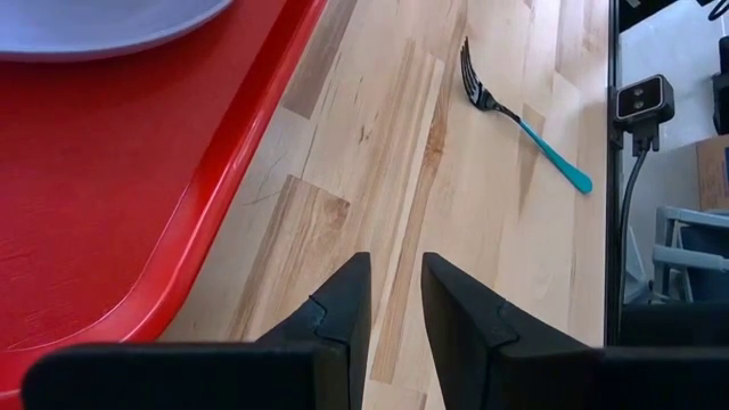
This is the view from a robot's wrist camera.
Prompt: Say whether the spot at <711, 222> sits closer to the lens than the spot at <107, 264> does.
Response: No

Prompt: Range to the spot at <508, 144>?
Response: 32.7cm.

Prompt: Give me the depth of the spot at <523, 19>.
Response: About 38.2cm.

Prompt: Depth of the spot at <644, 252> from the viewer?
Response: The spot at <644, 252> sits about 162.1cm away.

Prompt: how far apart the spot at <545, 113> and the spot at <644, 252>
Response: 166.5cm

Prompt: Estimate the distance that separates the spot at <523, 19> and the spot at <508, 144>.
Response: Just about 15.5cm.

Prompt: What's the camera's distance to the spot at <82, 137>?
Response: Its depth is about 17.2cm.

